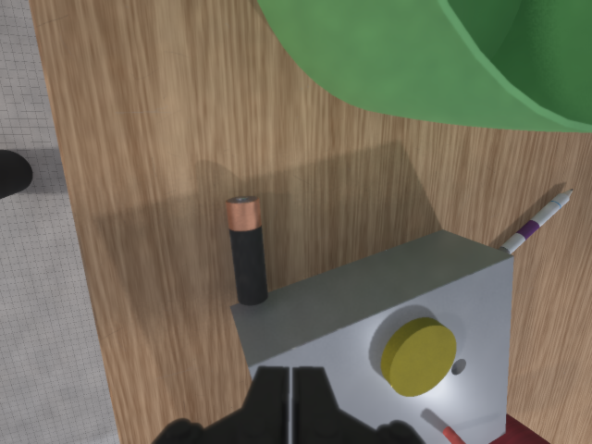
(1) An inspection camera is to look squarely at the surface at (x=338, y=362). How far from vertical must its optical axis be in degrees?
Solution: 0
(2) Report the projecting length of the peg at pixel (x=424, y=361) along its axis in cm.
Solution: 0.9
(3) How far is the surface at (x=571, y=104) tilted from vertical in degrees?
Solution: 5
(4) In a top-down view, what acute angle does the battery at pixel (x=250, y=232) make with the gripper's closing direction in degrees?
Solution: 86
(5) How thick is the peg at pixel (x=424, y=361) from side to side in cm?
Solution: 5.2
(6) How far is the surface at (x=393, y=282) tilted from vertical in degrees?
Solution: 0
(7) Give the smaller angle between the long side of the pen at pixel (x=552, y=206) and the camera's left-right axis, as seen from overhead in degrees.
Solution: 35
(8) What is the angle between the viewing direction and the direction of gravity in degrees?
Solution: 25
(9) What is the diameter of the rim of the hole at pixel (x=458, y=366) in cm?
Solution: 1.4
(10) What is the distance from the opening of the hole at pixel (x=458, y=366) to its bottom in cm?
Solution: 0.5
